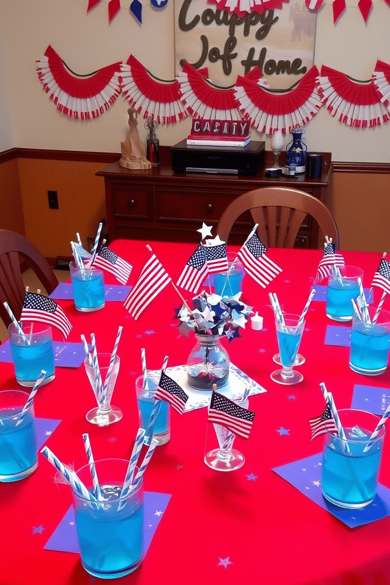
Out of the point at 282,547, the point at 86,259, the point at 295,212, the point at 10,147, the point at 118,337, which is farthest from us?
the point at 10,147

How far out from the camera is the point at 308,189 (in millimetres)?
3223

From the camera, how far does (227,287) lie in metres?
1.88

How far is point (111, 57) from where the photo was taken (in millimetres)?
3746

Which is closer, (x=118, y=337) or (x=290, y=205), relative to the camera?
(x=118, y=337)

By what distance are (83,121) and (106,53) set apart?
40cm

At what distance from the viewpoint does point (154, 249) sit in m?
2.30

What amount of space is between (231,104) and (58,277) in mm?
1456

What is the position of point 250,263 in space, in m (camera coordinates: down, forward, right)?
(-0.08, 1.86, 0.16)

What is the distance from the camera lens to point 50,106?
3.93 m

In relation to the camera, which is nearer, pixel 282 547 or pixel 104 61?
pixel 282 547

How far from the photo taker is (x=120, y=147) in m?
3.88

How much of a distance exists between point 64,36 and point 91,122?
0.48 meters

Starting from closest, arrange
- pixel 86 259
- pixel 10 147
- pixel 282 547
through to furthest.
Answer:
pixel 282 547 < pixel 86 259 < pixel 10 147

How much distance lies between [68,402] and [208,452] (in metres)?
0.35

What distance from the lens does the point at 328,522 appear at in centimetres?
102

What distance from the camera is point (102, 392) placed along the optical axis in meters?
1.29

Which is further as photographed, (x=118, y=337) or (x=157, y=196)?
(x=157, y=196)

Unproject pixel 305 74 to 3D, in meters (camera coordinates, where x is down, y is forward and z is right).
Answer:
(-1.17, 3.55, 0.59)

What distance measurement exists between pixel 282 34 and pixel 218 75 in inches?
15.6

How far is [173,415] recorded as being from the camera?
1.30 metres

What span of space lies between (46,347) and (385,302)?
0.98 m

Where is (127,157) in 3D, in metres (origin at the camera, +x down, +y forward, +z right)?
(-0.71, 3.47, -0.36)
